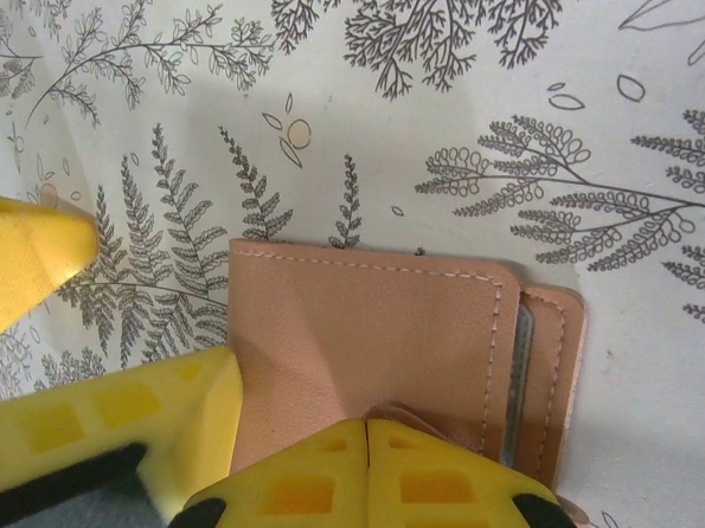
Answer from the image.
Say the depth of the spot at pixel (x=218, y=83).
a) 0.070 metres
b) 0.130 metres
b
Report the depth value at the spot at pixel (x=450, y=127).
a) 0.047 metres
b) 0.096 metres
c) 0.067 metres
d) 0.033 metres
b
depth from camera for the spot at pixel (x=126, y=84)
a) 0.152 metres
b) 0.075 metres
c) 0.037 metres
a
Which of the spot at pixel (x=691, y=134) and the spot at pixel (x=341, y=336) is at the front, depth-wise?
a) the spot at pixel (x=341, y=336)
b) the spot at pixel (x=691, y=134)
b
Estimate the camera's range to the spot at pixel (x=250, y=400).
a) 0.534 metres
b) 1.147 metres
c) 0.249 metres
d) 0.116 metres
d
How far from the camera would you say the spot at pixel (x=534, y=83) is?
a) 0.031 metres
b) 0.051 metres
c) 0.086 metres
c
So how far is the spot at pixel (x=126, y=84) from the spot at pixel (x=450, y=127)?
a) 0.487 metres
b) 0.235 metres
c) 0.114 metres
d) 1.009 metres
c
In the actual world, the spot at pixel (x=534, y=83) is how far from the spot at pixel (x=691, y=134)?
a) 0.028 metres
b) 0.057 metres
a
